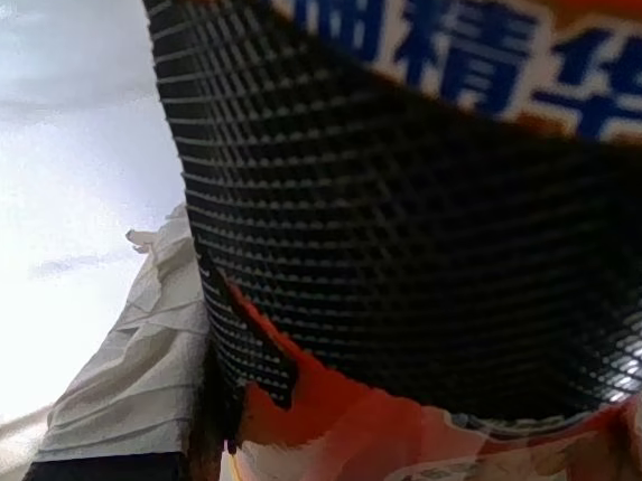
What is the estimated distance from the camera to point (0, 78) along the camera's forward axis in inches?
15.14

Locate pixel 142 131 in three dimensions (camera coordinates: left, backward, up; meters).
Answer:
(0.108, -0.440, 0.066)

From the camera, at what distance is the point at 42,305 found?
1.608 feet

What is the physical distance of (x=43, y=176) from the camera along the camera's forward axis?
0.432 metres

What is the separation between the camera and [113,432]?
0.088 m

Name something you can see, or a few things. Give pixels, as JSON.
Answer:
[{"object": "yellowish bottle", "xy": [492, 9]}]

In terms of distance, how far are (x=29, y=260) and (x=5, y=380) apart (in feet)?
0.372

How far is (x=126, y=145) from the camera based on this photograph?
0.441 metres

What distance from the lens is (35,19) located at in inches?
14.70

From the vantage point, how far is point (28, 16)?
37.0 centimetres

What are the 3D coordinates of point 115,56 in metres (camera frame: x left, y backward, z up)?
(0.114, -0.404, 0.102)

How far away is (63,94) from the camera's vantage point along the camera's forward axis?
40.5 centimetres
